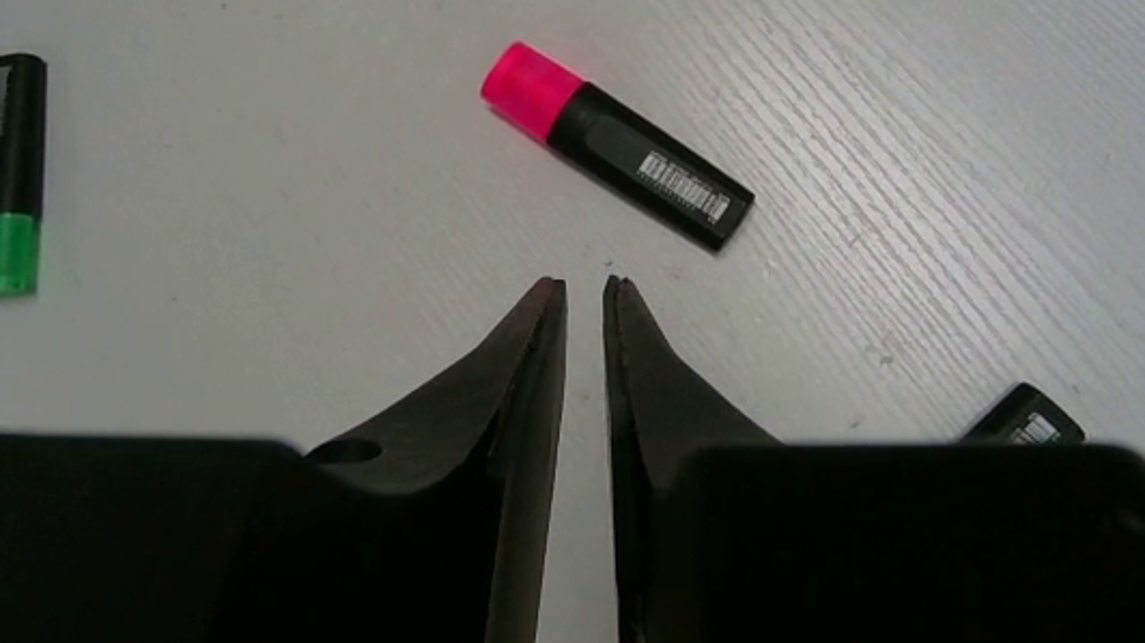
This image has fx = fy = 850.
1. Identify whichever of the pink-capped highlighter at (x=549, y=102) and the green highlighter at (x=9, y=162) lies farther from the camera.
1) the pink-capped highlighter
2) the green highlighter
2) the green highlighter
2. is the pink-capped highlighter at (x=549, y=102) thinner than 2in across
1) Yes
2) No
1) Yes
